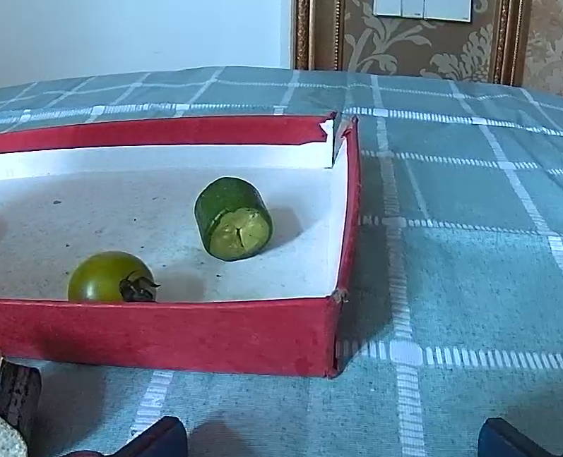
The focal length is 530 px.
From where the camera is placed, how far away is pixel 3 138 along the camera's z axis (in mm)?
343

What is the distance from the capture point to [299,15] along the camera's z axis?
2.543 feet

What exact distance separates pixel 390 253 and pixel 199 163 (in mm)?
143

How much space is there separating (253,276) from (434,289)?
8.0cm

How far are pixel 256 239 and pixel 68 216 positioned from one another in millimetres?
125

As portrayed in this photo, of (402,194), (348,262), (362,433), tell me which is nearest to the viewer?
(362,433)

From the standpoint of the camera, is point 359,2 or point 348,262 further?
point 359,2

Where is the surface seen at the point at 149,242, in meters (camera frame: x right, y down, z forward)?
(-0.067, 0.006, 0.261)

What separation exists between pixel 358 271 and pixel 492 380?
83mm

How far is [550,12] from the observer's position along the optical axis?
34.39 inches

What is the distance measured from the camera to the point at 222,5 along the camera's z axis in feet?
2.751

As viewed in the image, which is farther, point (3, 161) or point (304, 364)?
point (3, 161)

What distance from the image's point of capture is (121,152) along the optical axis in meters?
0.337

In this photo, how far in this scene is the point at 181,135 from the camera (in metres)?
0.332

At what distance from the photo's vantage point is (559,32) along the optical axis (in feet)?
2.937

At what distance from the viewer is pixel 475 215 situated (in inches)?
11.36

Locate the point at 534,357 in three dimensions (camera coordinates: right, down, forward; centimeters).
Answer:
(9.8, 4.8, 18.4)

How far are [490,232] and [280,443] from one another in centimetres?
17.2

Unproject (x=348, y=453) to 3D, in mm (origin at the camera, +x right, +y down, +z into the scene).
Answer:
(20, 68, 150)

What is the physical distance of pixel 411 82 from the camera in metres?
0.569

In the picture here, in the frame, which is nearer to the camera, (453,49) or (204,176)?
(204,176)

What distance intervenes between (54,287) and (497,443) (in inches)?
7.87

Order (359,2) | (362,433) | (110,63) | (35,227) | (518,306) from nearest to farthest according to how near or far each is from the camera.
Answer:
(362,433)
(518,306)
(35,227)
(359,2)
(110,63)
